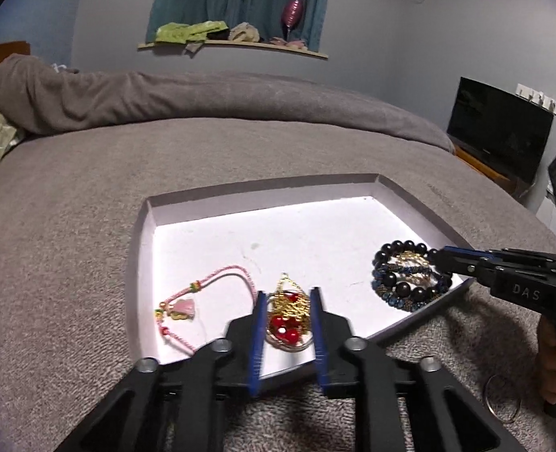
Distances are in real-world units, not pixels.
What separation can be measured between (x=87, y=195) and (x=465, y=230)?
1.809ft

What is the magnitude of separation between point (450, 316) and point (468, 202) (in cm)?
33.9

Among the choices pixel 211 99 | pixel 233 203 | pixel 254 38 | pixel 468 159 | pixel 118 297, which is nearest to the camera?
pixel 118 297

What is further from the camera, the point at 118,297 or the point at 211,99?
the point at 211,99

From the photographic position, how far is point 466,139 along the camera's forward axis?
46.84 inches

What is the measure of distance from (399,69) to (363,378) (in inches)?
102.69

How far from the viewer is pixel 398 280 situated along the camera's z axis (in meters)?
0.19

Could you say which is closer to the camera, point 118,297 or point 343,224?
point 118,297

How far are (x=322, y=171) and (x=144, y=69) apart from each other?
78.99 inches

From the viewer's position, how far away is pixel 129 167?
0.35m

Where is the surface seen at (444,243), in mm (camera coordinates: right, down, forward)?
(184, 18, 230)

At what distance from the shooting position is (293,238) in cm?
24.1

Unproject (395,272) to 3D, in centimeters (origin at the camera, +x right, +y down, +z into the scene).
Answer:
(10.2, 4.0, 19.6)

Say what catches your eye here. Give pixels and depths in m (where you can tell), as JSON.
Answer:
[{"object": "rolled grey blanket", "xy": [209, 96], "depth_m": 0.595}, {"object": "white tray", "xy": [249, 190], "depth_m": 0.259}, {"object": "metal ring", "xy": [501, 398]}, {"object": "dark bead bracelet", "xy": [394, 249]}, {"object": "pink cord bracelet", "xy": [225, 273]}]

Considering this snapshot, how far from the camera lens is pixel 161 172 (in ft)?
1.12

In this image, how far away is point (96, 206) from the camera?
251 millimetres

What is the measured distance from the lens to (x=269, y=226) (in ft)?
0.83

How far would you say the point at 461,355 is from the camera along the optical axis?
13.5cm
